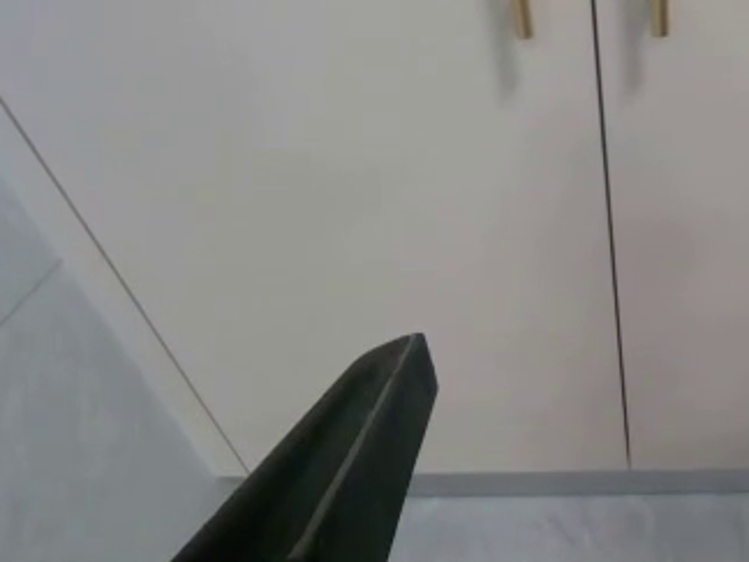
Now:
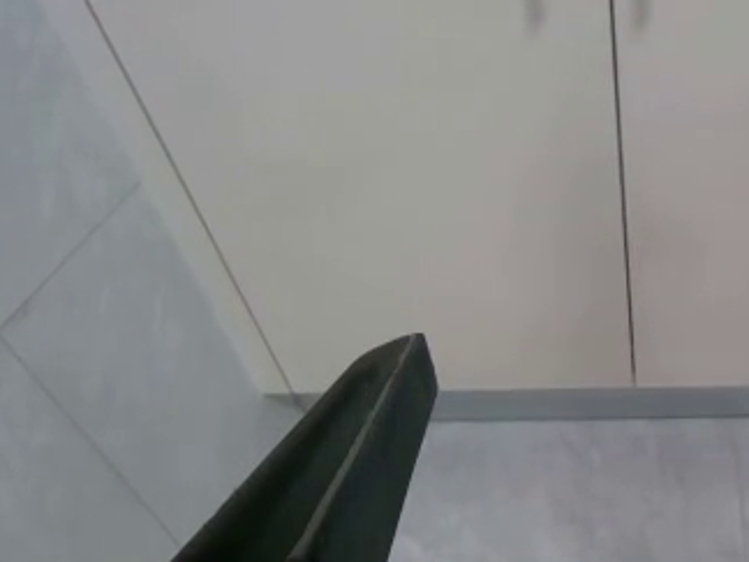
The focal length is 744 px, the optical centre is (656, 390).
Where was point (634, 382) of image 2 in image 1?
[629, 464]
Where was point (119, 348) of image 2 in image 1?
[32, 457]
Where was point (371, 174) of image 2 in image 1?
[325, 253]
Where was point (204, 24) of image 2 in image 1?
[120, 90]
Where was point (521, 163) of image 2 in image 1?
[498, 241]
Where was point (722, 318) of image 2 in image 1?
[727, 401]
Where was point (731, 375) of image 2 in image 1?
[737, 459]
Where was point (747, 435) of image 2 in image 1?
out of view
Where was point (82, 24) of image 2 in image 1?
out of view
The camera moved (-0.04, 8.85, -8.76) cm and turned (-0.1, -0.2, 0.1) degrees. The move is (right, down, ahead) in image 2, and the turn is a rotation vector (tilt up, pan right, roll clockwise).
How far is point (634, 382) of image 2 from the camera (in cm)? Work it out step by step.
In image 1: (629, 464)
Lens distortion: small
With the camera's turn undone = (629, 464) rotated by (0.1, 0.2, -0.1) degrees = (632, 463)
Disparity in y = 463 - 382 = 81 px
Pixels from centre = 463 - 390 = 73 px
Depth = (focal length * move down - pixels from centre * move ahead) / disparity = (744 * 8.85 - 73 * (-8.76)) / 81 = (6584.4 - (-639.48)) / 81 = 7223.88 / 81 = 89.2 cm
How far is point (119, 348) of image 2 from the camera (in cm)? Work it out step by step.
In image 1: (32, 457)
Lens distortion: too large to triangulate
Depth by eye ≈ 64.1 cm
